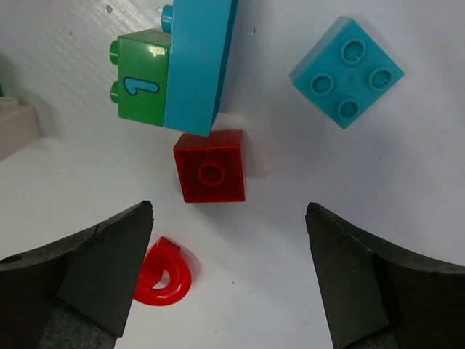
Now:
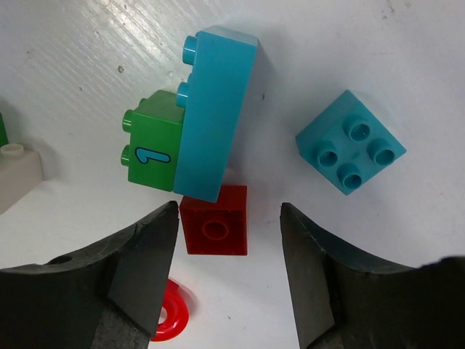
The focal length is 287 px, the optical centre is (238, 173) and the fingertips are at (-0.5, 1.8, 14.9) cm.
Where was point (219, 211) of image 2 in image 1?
[213, 152]
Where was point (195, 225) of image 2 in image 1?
[190, 168]
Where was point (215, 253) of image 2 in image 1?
[212, 199]
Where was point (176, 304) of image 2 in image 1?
[178, 267]
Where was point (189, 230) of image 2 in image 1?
[184, 176]
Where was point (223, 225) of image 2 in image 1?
[219, 168]
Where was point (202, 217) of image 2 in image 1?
[196, 158]
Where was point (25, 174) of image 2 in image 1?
[19, 127]
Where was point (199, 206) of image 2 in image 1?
[192, 146]
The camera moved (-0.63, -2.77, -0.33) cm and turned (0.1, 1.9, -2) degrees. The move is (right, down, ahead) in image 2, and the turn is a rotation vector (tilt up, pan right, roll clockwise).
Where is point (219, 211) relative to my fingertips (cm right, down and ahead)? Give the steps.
Same point in image 1: (213, 152)
Lens distortion: small
With the camera's turn undone = (213, 152) rotated by (-0.1, -1.9, 2) degrees = (204, 151)
Shift in y = 151 - 211 = -60 px
Pixels from centre = 151 - 173 = -22 px
Depth = (focal length * move down - pixels from centre * move ahead) / shift = (287 * (-2.77) - (-22) * (-0.33)) / (-60) = (-794.99 - 7.26) / (-60) = -802.25 / (-60) = 13.4 cm
Right of the camera = (x - centre x) * depth / focal length = (219 - 238) * 13.4 / 287 = -0.9 cm
Down from the camera = (y - centre y) * depth / focal length = (211 - 173) * 13.4 / 287 = 1.8 cm
From the fingertips = (right, down, depth) - fingertips = (-0.9, 1.8, 13.4) - (-0.5, 1.8, 14.9) = (-0.4, 0.0, -1.5) cm
Between the fingers? maybe
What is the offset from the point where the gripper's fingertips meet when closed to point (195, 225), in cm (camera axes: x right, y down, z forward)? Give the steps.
Same point in image 1: (190, 168)
Lens distortion: small
With the camera's turn undone = (190, 168) rotated by (-0.1, -1.9, 2) degrees = (180, 167)
Shift in y = 167 - 225 = -58 px
Pixels from centre = 167 - 173 = -6 px
Depth = (focal length * move down - pixels from centre * move ahead) / shift = (287 * (-2.77) - (-6) * (-0.33)) / (-58) = (-794.99 - 1.98) / (-58) = -796.97 / (-58) = 13.7 cm
Right of the camera = (x - centre x) * depth / focal length = (195 - 238) * 13.7 / 287 = -2.1 cm
Down from the camera = (y - centre y) * depth / focal length = (225 - 173) * 13.7 / 287 = 2.5 cm
From the fingertips = (right, down, depth) - fingertips = (-2.1, 2.5, 13.7) - (-0.5, 1.8, 14.9) = (-1.6, 0.7, -1.2) cm
Between the fingers? yes
